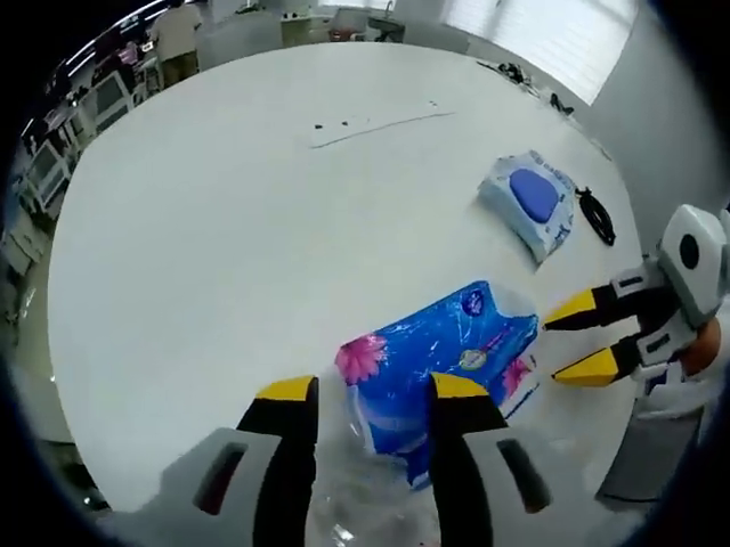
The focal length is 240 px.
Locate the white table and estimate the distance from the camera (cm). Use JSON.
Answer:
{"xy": [228, 227], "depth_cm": 17.0}

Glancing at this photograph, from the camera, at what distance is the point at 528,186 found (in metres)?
0.246

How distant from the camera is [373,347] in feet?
0.463

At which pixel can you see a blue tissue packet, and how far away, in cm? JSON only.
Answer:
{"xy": [438, 348], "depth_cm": 14.7}

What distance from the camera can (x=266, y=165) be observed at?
0.207m

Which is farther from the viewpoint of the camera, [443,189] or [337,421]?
[443,189]

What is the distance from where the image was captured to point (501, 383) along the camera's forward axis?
138mm

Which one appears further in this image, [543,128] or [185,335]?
[543,128]

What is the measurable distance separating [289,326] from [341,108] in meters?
0.294

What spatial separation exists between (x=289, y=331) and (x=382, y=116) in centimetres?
29.4

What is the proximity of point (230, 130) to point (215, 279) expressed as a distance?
21.3cm

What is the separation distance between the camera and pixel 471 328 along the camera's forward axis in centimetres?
15.5

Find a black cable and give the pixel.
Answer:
(595, 214)

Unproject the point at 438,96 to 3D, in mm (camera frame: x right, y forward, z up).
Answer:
(130, 367, 344)

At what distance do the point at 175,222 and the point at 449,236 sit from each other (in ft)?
0.829

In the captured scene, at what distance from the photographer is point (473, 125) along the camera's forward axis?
12.93 inches

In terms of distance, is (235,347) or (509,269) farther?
(509,269)

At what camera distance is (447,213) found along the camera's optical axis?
21.4 cm

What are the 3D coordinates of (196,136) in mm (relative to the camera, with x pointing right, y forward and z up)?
(-236, 221, 183)

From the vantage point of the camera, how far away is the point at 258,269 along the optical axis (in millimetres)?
160
